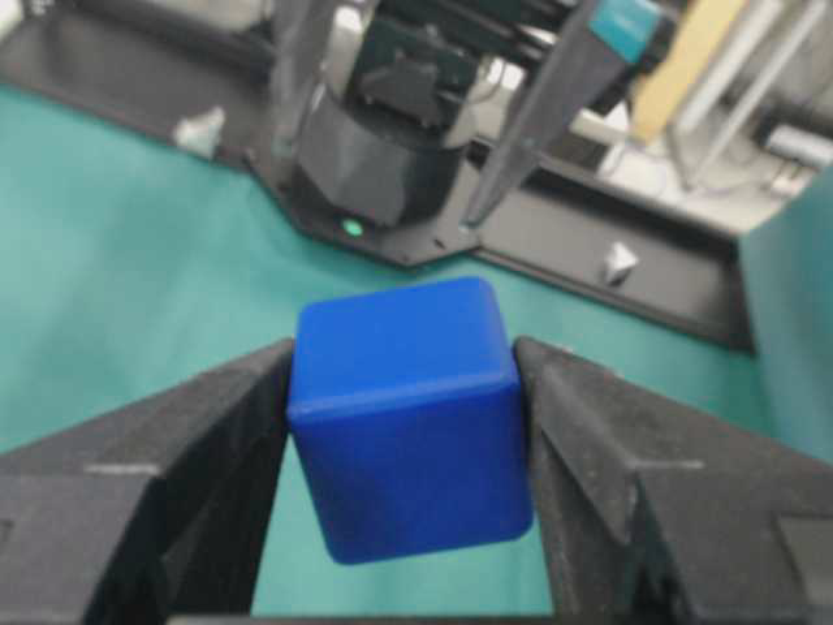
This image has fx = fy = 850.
To fit around the blue block, the fingers should spread 37 mm.
The z-distance from the camera to the blue block is 135 mm.
